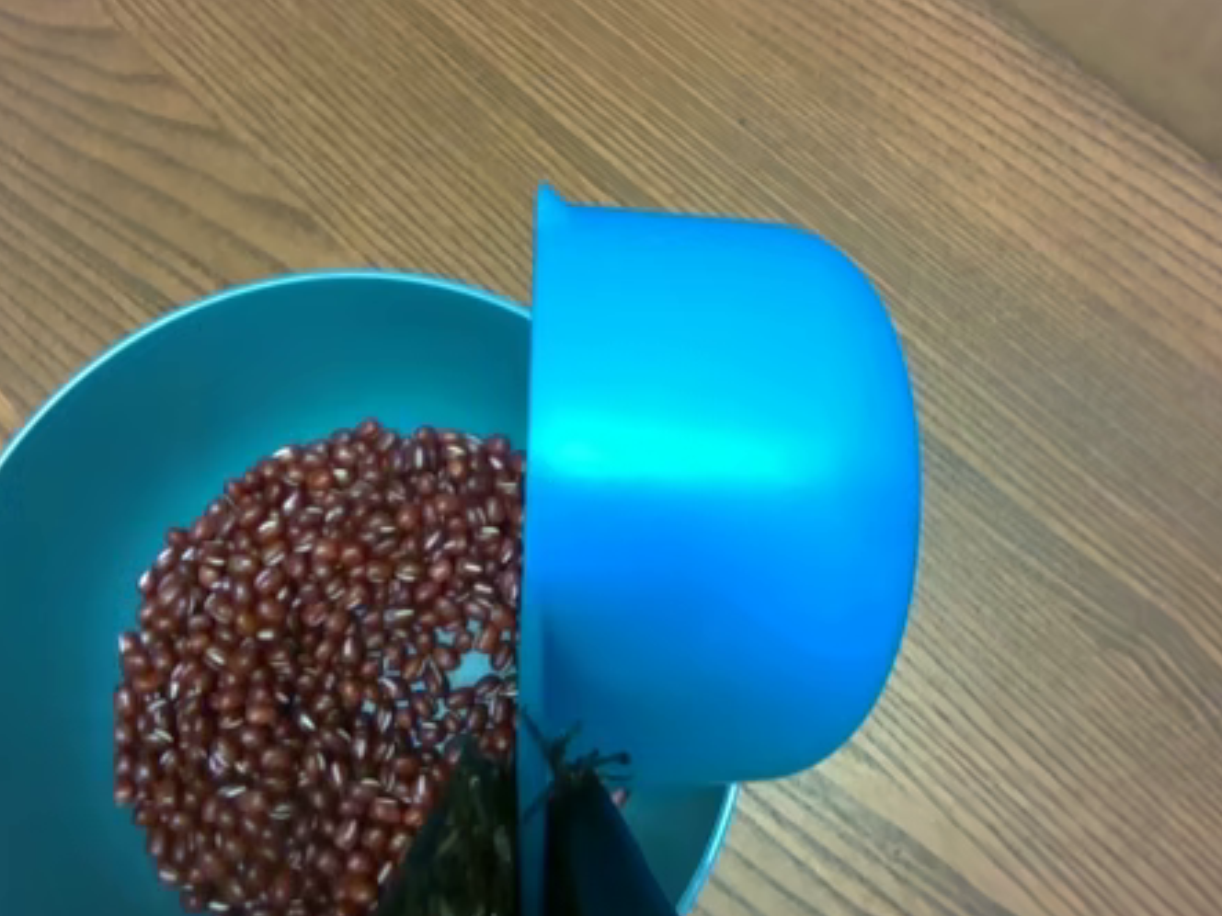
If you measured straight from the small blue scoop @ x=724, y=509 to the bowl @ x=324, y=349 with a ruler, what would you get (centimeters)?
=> 14.8 cm
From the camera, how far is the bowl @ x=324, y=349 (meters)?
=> 0.221 m
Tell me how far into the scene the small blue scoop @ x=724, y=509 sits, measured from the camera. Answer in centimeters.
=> 9.7 cm
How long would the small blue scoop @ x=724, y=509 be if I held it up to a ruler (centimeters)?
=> 7.2 cm
